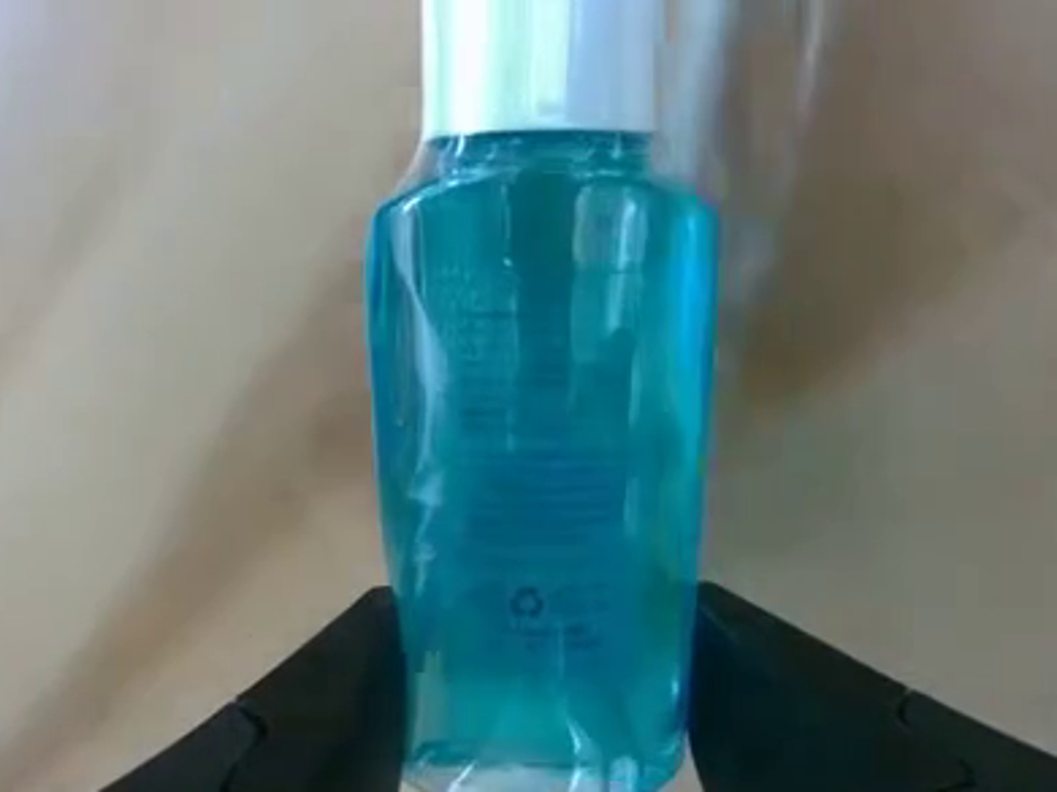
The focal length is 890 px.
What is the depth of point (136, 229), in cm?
13.8
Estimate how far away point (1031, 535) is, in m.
0.106
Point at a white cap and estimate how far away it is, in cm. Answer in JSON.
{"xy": [535, 63], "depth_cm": 7.6}
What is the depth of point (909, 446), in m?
0.108
